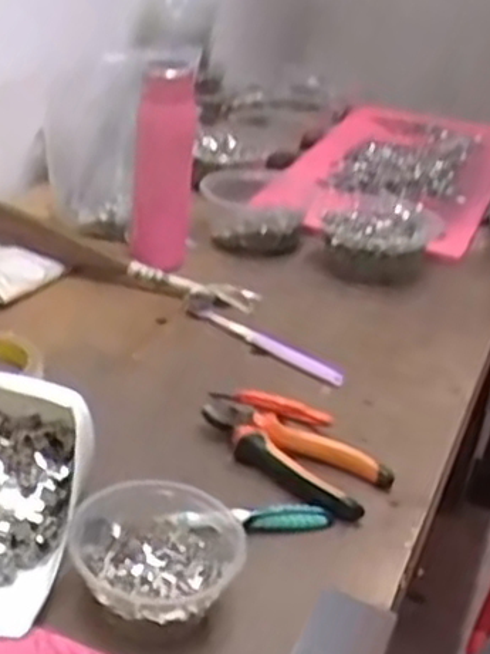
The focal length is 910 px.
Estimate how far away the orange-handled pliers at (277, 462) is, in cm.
70.2
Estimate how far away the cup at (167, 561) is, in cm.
57.7
